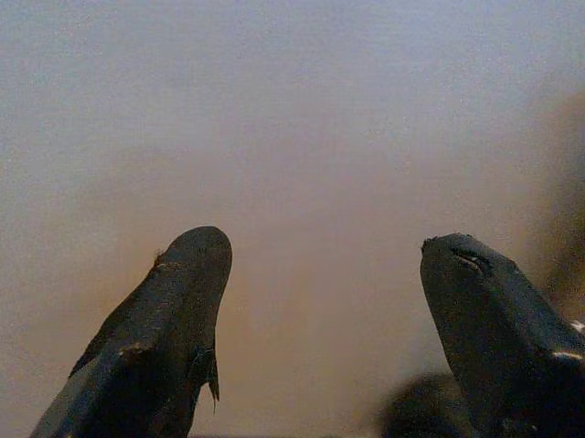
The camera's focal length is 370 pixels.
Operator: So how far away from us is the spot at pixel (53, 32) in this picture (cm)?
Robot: 13.7
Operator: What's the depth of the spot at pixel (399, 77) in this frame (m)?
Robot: 0.199
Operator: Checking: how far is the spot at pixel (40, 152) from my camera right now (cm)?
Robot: 16.1
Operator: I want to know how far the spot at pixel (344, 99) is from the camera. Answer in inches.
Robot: 7.7
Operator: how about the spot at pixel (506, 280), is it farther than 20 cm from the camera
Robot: no
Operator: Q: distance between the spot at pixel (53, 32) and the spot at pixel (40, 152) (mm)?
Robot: 52
